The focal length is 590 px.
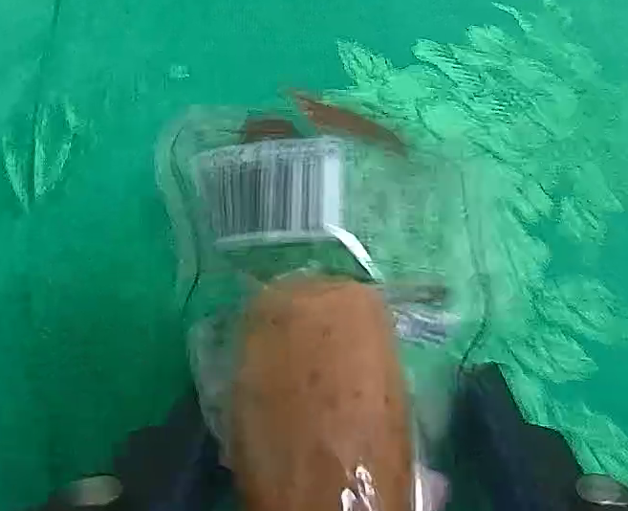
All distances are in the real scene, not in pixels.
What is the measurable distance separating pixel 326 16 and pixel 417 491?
0.142 metres

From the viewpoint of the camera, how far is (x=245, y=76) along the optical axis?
0.540 feet

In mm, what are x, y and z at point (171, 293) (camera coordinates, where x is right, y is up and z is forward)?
(-33, -9, 135)

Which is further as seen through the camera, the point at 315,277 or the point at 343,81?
the point at 343,81

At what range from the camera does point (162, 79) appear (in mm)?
164

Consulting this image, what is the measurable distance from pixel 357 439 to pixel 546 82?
0.417ft

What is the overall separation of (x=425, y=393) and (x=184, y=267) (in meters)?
0.063

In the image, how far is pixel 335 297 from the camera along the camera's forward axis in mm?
104

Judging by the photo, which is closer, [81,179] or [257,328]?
[257,328]

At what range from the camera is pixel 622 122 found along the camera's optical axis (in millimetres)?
159

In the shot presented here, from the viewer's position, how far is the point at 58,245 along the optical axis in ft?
0.461

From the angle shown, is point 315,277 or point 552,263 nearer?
point 315,277

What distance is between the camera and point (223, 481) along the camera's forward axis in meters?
0.100

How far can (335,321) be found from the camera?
0.333 feet

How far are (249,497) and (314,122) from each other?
99 millimetres

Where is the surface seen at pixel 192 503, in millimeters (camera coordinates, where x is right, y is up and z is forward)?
(-19, -39, 86)

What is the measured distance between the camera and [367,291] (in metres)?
0.106

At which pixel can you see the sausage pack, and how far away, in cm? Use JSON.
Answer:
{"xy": [320, 431], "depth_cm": 9.3}
